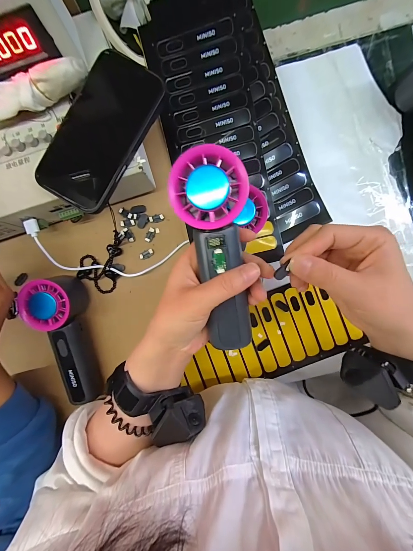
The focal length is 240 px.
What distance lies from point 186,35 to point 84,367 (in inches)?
16.48

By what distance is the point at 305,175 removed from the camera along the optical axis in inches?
11.66

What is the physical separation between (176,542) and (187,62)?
0.436 metres

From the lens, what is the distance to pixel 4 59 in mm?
229

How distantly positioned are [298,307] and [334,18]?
0.368 metres

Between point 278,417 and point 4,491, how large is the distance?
30.6 cm

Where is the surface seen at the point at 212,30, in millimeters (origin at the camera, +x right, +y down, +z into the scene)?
(7, -289, 286)

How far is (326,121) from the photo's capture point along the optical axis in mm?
317

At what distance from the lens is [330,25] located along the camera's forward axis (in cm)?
30.5

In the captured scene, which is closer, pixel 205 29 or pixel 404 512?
pixel 404 512

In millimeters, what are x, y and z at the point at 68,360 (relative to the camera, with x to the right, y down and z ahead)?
(-162, 99, 283)

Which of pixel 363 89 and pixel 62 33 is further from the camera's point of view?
pixel 363 89

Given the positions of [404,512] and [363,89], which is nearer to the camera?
[404,512]

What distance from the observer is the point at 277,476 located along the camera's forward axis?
18.4 cm

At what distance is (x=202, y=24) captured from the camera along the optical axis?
0.938ft

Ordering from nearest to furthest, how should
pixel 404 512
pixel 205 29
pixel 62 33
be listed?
pixel 404 512 < pixel 62 33 < pixel 205 29

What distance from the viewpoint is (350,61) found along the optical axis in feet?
0.984

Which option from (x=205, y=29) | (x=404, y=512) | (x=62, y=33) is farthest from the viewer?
(x=205, y=29)

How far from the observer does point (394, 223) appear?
307 millimetres

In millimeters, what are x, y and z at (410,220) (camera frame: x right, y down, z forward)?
(255, -68, 302)

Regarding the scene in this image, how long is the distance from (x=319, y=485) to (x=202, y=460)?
89 millimetres

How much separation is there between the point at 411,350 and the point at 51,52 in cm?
41.8

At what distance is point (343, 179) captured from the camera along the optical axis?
1.053ft
